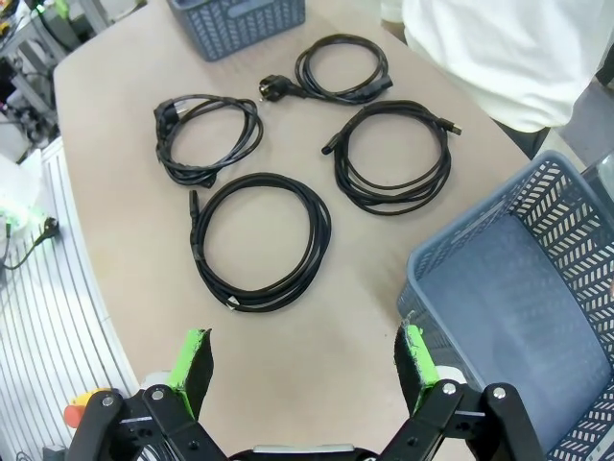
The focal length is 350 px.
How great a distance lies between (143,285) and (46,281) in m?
0.377

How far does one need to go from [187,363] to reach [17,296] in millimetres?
762

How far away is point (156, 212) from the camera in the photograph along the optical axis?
1.445ft

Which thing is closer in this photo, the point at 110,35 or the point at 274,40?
the point at 274,40

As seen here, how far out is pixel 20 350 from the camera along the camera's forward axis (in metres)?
0.528

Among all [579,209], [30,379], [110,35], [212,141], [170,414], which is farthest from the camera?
[110,35]

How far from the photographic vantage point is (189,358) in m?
0.113

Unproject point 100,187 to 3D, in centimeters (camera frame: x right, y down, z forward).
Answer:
(-31.8, -7.8, 46.7)

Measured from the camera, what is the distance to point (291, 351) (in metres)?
0.365

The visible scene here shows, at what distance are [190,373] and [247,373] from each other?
274 millimetres

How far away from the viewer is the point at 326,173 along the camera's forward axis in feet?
1.437

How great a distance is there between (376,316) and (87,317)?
51.7 cm

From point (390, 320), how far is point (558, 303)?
0.222 m

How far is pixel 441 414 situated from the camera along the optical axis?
0.081 metres

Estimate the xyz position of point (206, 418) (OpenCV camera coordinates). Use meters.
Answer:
(-0.112, 0.202, 0.344)

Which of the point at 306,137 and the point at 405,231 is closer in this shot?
the point at 405,231

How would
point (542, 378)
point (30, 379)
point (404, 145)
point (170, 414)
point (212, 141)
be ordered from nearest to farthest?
point (170, 414) < point (542, 378) < point (404, 145) < point (212, 141) < point (30, 379)

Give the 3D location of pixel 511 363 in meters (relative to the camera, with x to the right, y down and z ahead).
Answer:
(0.234, 0.143, 0.330)

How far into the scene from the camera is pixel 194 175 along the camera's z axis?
0.433 m

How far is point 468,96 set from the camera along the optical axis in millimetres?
466

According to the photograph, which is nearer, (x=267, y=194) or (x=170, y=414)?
(x=170, y=414)

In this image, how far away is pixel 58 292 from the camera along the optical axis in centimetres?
56.6

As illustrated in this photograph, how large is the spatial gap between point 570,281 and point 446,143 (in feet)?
0.802
